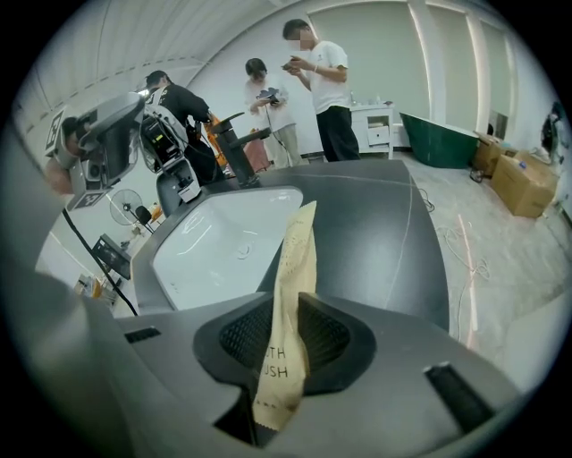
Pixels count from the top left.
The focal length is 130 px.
spatial distance the surface at x=302, y=122 to the dark sink counter at x=365, y=233: 2.79 m.
black faucet (x, y): x=236, y=144
